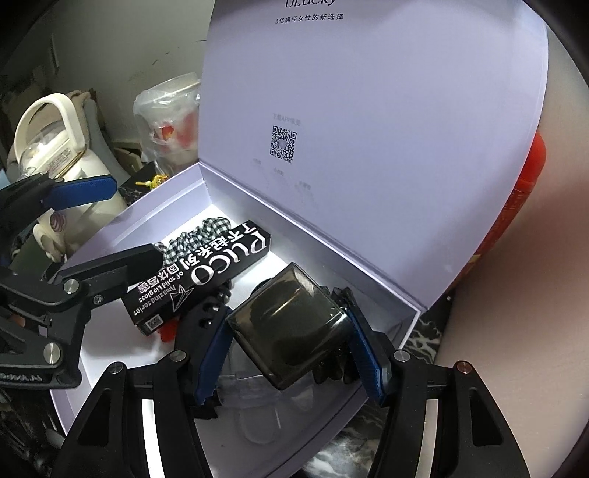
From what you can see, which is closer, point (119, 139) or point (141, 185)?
point (141, 185)

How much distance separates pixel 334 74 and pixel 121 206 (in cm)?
23.5

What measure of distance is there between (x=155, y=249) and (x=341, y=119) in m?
0.104

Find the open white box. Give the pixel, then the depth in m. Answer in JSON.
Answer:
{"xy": [412, 313], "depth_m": 0.105}

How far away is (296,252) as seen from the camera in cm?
16.1

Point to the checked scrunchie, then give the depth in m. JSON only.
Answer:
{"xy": [201, 235], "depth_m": 0.168}

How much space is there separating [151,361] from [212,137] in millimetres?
188

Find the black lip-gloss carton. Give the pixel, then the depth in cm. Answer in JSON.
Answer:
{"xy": [201, 274], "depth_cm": 14.0}

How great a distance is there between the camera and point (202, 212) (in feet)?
0.755

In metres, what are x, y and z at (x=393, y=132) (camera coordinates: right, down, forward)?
(0.042, -0.048, 0.076)

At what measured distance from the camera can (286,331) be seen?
3.66 inches

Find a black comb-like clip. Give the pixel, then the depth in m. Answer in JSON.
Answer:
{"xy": [333, 370], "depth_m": 0.119}

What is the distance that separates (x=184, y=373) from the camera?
0.221ft

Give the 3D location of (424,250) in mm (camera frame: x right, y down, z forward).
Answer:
(60, 0, 90)

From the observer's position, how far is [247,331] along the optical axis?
3.77 inches

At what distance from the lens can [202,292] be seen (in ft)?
0.473

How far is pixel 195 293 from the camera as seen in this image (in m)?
0.140

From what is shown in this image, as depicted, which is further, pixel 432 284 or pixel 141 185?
pixel 141 185

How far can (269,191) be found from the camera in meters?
0.145

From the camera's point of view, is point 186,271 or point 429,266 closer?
point 429,266

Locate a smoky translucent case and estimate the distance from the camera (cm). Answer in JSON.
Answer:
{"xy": [291, 325], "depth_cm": 9.4}

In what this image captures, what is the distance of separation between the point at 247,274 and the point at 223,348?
0.297ft
